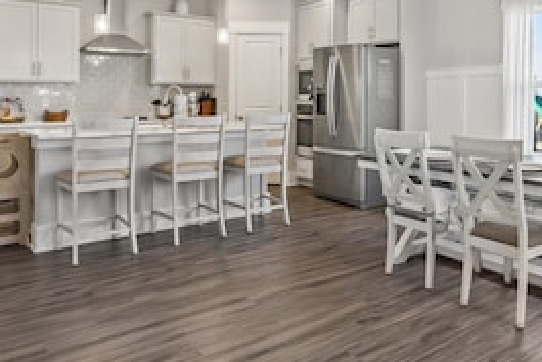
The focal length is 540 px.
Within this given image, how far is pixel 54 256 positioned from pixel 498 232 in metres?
3.26

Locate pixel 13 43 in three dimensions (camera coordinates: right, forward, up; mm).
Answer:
(-2758, 6447, 1567)

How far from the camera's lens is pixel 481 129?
514cm

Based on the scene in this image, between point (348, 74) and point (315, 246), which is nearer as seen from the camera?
point (315, 246)

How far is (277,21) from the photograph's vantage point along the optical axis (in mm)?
7043

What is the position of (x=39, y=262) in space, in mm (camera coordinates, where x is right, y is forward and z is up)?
(-1574, 4399, -528)

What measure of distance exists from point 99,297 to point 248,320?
3.32 ft

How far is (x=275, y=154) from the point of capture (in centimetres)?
508

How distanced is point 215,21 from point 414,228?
497cm

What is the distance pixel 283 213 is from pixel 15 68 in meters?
3.43

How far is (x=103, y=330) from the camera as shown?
123 inches

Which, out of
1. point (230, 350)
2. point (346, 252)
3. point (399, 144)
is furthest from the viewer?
point (346, 252)

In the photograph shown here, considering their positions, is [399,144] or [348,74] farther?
[348,74]

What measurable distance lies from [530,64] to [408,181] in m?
2.14

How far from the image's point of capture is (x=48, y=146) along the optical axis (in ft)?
15.0

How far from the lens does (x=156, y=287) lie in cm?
372

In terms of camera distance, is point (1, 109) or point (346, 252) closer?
point (346, 252)

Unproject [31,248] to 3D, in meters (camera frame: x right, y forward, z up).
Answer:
(-1.76, 4.75, -0.46)

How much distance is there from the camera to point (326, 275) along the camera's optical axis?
12.2ft

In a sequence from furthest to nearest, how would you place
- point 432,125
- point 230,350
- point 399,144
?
1. point 432,125
2. point 399,144
3. point 230,350

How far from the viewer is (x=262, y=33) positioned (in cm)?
708

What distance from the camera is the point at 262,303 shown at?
10.9 feet

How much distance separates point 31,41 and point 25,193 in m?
2.50
